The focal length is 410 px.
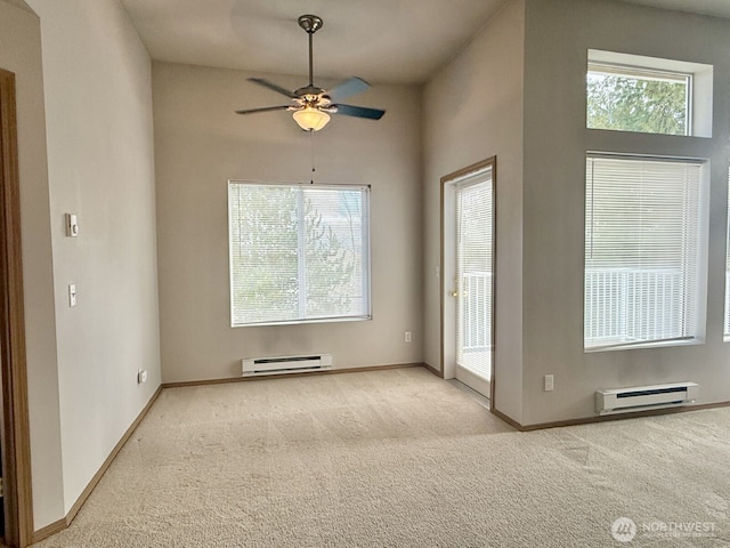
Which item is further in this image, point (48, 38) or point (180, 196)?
point (180, 196)

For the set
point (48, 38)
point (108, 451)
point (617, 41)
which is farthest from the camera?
point (617, 41)

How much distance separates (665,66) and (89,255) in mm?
4630

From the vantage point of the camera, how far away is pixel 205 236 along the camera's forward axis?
438 centimetres

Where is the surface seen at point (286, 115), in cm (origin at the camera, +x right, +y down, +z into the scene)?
(-85, -171, 450)

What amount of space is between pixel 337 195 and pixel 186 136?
1681 millimetres

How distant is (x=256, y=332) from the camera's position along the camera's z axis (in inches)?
178

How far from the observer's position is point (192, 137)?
4.29 m

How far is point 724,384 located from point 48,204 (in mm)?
5190

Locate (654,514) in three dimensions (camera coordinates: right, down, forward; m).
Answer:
(1.49, 1.24, 2.14)

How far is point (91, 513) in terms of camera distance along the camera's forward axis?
2211 mm

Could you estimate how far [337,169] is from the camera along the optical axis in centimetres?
470

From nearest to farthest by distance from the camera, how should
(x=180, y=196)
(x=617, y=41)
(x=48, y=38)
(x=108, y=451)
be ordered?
(x=48, y=38) → (x=108, y=451) → (x=617, y=41) → (x=180, y=196)

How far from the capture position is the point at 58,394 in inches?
81.0

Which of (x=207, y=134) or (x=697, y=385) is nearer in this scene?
(x=697, y=385)

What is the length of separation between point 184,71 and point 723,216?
524cm

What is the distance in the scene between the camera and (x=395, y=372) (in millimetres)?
4809

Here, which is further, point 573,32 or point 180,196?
point 180,196

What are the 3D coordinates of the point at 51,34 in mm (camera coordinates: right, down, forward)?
(-1558, -1189, 2064)

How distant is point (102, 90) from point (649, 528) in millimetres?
4060

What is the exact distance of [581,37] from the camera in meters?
3.20

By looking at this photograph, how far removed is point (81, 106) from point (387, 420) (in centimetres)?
302

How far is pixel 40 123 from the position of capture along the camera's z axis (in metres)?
1.97
